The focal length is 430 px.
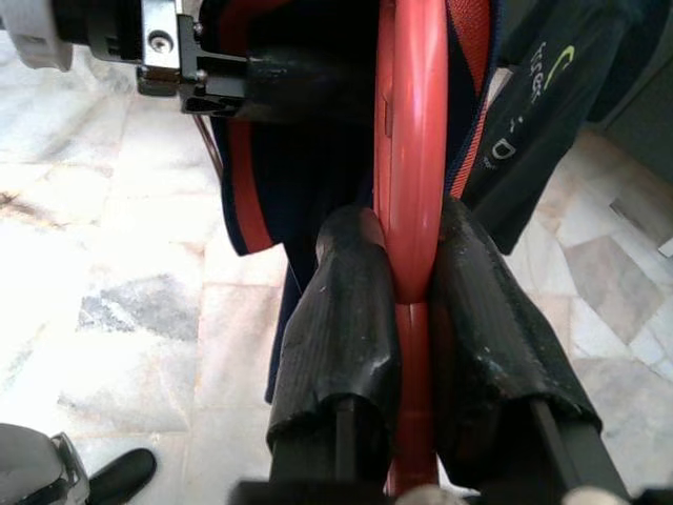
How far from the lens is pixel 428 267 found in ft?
0.225

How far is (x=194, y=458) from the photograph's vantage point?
750 millimetres

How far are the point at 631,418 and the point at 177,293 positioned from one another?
1.040 meters

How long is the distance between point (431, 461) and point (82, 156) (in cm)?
123.5

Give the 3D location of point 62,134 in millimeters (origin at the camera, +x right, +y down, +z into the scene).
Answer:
(-722, -300, 1102)

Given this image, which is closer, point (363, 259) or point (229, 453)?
point (363, 259)

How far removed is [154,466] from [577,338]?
3.157 ft

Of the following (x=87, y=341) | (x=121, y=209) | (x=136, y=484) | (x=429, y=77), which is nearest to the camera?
(x=429, y=77)

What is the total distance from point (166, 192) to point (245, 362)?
0.483 metres

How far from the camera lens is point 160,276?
93.1 centimetres

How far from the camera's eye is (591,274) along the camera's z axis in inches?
45.22

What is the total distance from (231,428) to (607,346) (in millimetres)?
893

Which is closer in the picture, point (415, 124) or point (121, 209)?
point (415, 124)

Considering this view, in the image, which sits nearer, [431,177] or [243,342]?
[431,177]

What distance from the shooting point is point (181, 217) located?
1.023 metres

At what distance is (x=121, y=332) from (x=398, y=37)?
92.4 cm

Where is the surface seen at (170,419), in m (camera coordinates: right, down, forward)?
(-0.309, 0.312, 0.779)

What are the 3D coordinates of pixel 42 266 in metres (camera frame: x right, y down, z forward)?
(-0.630, 0.037, 0.898)

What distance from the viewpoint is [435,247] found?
7.0 centimetres

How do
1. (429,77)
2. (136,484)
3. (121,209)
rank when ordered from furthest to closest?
(121,209), (136,484), (429,77)

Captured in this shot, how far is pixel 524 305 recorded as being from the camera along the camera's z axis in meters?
0.061

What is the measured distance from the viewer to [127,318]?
2.849 ft

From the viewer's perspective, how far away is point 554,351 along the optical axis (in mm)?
62
